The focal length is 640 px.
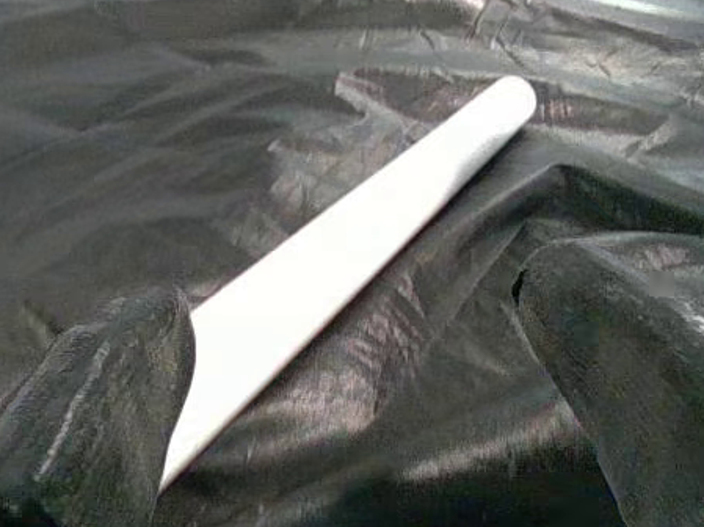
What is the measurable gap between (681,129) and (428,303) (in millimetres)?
124

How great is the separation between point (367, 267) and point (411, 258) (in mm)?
18

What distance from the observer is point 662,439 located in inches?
2.90

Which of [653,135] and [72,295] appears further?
[653,135]

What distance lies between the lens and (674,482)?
0.073 m

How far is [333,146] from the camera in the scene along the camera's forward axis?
226mm

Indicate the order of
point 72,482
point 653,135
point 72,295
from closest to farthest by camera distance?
point 72,482 → point 72,295 → point 653,135

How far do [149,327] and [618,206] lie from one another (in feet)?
0.550

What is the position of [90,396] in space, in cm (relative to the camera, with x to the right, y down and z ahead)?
(-2.8, 1.4, 6.7)

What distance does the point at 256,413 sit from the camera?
158 mm

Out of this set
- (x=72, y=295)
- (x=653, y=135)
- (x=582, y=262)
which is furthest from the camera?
(x=653, y=135)

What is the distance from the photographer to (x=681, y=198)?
20.0 centimetres

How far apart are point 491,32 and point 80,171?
7.56 inches

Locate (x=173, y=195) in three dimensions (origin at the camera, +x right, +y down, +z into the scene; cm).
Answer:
(-5.9, -2.2, 20.4)

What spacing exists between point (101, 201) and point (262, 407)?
9.1cm

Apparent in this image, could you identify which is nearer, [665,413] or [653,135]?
[665,413]

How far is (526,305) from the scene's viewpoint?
0.354ft

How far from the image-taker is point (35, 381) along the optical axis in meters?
0.067

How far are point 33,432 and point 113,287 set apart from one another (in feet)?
0.386

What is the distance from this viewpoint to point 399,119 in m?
0.238

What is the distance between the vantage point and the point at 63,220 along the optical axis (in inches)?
7.57

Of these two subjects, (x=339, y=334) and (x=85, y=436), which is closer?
(x=85, y=436)

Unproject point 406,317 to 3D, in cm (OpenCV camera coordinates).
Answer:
(1.5, 1.5, 17.8)
